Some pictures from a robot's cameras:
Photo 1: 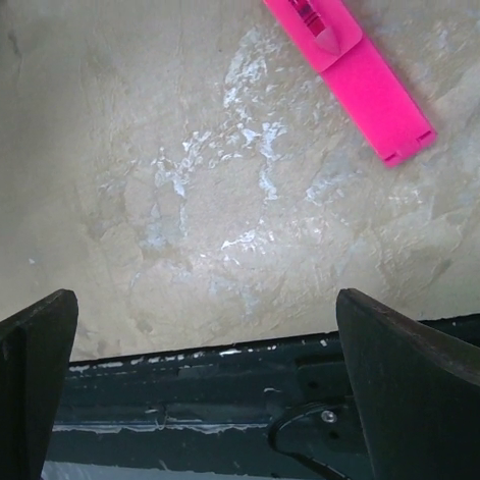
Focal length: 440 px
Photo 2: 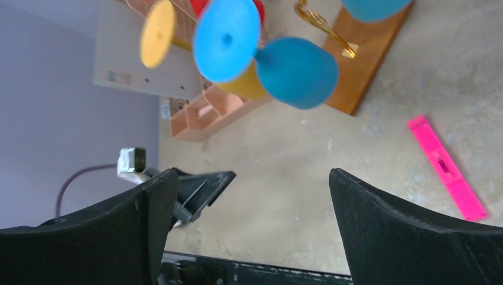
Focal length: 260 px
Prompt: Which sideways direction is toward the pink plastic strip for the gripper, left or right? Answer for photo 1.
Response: right

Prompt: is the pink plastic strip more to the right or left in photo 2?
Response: right

